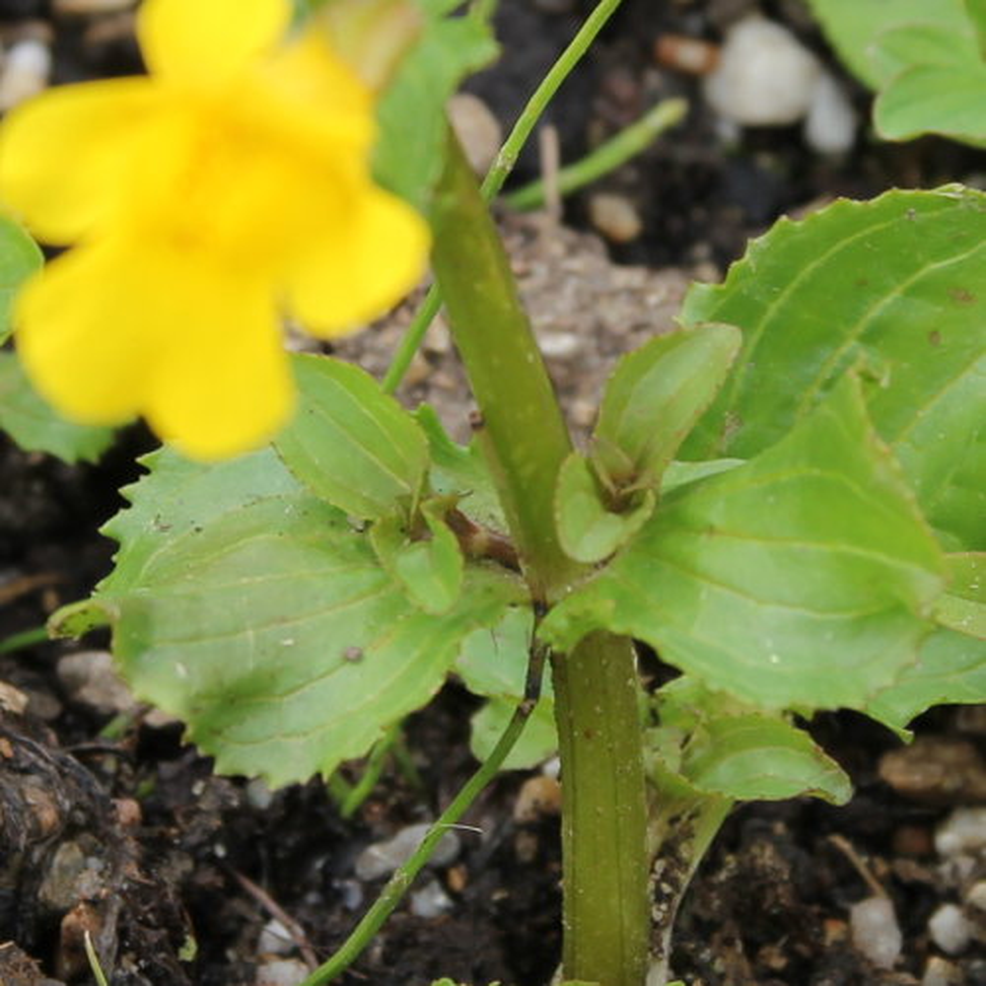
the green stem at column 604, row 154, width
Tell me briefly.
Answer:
0.004 m
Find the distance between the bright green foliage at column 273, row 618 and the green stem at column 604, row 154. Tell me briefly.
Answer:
Roughly 0.122 m in a straight line.
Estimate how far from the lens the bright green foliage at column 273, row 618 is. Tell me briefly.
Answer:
Approximately 0.224 m.
